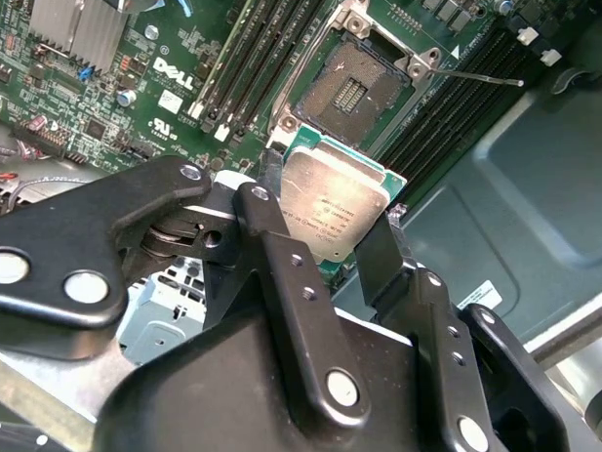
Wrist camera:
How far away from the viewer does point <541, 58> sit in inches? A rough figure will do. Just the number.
9
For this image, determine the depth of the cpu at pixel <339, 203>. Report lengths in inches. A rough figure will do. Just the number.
6
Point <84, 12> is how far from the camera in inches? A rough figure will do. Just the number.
8
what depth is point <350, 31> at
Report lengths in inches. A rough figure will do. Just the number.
9
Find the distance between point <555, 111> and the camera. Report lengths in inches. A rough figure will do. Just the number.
9
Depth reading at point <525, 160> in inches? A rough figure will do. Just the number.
9
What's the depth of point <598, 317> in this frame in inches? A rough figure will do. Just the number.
6
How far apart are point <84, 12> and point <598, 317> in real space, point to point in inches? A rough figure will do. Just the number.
11
